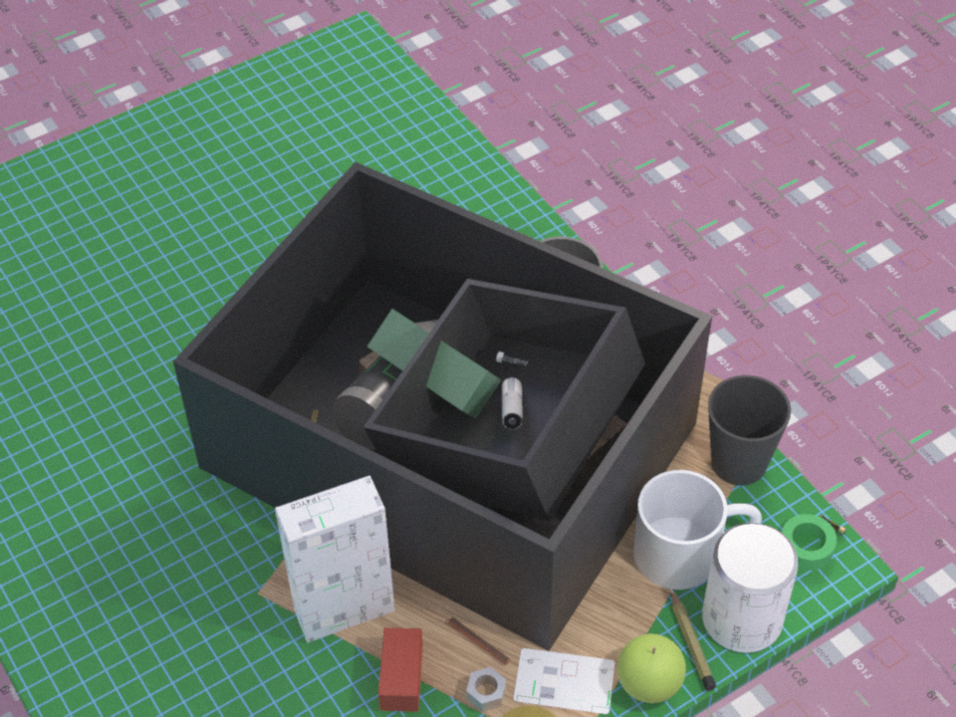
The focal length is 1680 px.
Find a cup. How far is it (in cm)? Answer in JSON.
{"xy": [746, 418], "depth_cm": 165.2}
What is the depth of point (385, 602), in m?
1.544
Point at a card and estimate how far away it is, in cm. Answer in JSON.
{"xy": [565, 681], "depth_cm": 151.4}
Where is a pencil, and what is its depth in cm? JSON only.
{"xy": [693, 643], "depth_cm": 152.6}
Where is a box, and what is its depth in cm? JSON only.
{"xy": [400, 669], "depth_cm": 148.9}
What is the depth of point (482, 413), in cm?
157.6
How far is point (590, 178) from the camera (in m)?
3.111
